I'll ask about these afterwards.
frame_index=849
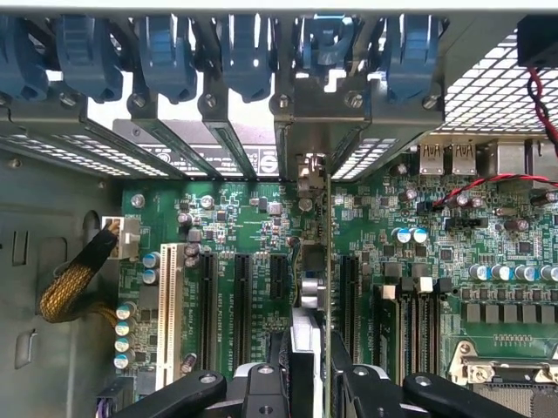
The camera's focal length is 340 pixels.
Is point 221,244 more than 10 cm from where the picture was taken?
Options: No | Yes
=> Yes
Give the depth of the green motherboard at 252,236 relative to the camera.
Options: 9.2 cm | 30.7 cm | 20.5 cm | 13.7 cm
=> 20.5 cm
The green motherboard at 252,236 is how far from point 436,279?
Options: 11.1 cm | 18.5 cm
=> 11.1 cm
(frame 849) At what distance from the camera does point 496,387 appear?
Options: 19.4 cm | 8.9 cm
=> 19.4 cm
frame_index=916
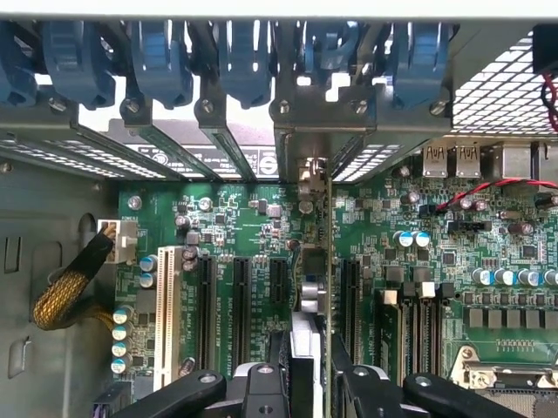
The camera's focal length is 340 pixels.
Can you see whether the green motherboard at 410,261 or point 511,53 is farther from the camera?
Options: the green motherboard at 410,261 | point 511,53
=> the green motherboard at 410,261
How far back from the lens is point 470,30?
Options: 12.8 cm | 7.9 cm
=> 7.9 cm
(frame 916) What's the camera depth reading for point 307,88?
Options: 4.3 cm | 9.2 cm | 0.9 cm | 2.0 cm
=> 9.2 cm
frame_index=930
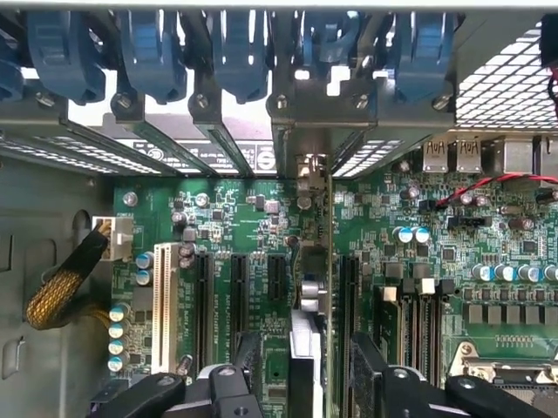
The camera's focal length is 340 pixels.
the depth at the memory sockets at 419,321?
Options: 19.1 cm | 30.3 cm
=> 19.1 cm
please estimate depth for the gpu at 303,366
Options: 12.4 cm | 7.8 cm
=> 12.4 cm
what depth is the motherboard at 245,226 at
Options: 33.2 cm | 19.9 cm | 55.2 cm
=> 19.9 cm
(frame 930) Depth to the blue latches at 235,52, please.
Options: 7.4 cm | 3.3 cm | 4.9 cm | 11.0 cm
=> 7.4 cm
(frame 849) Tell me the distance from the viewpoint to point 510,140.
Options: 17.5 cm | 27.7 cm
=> 17.5 cm
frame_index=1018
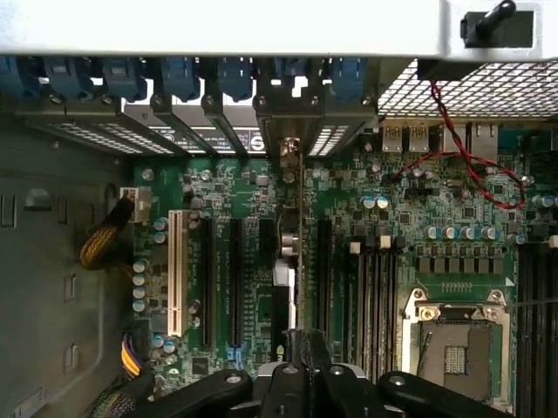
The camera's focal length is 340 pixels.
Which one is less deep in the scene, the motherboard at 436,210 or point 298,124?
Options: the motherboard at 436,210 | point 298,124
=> point 298,124
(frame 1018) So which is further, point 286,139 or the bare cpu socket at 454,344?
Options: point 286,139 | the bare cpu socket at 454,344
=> the bare cpu socket at 454,344
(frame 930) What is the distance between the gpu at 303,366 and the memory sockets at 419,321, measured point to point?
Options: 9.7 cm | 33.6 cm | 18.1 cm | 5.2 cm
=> 9.7 cm
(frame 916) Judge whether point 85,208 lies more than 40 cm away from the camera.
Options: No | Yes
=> No
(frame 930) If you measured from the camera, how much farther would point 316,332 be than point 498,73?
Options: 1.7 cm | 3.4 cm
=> 3.4 cm
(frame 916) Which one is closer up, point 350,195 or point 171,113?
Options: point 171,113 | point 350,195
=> point 171,113
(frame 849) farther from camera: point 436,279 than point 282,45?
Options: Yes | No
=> Yes
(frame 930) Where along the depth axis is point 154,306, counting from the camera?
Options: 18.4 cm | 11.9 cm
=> 18.4 cm
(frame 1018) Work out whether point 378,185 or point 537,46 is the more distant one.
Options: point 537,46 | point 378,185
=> point 378,185
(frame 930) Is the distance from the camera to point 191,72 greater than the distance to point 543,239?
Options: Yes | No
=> No
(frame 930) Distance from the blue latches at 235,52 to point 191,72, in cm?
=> 1.7 cm
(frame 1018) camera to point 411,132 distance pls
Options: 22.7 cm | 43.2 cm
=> 22.7 cm
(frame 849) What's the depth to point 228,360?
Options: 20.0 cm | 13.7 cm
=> 20.0 cm
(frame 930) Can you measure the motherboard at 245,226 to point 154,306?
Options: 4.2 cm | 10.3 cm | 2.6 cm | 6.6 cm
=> 6.6 cm
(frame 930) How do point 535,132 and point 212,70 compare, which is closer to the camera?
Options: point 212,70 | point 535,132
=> point 212,70
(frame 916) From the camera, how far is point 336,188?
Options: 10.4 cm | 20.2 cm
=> 20.2 cm
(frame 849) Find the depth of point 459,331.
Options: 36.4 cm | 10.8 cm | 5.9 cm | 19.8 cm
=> 19.8 cm
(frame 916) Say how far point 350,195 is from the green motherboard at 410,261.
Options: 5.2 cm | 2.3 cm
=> 5.2 cm
